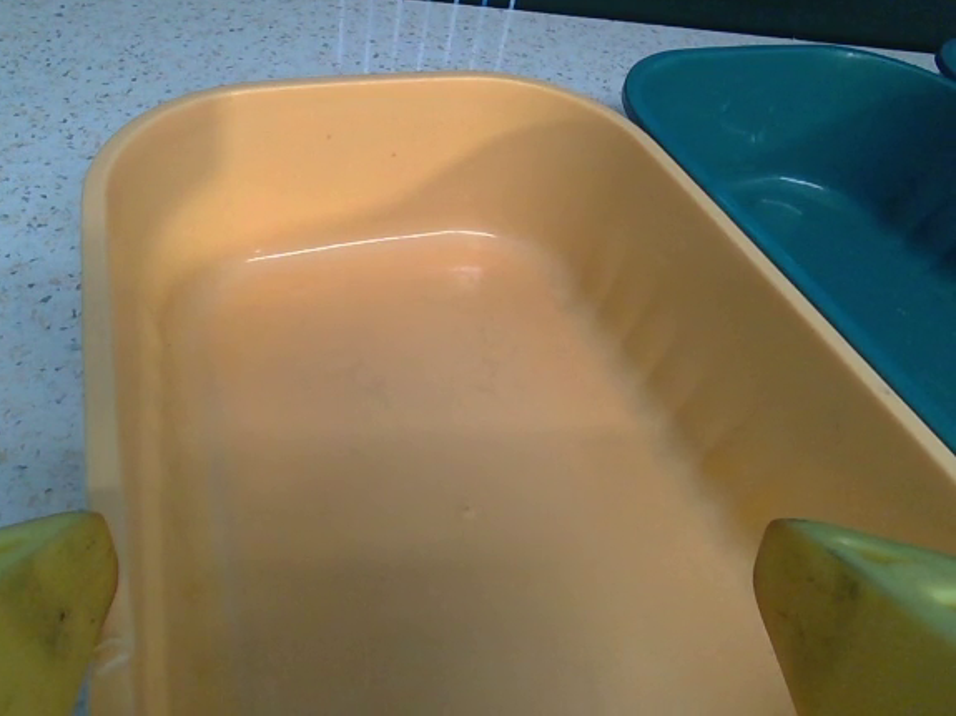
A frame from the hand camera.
forward gap from the gripper tips along the tool axis to the shallow orange plastic tray at pixel [393, 467] (centimetres): 7.6
the dark teal plastic tray at pixel [823, 185] forward distance from tips along the tool axis (centimetres): 23.5
the shallow orange plastic tray at pixel [393, 467] left-right relation to gripper: left
the dark teal plastic tray at pixel [823, 185] horizontal offset from tool tip (centimetres; use signs: + is left): -18.4
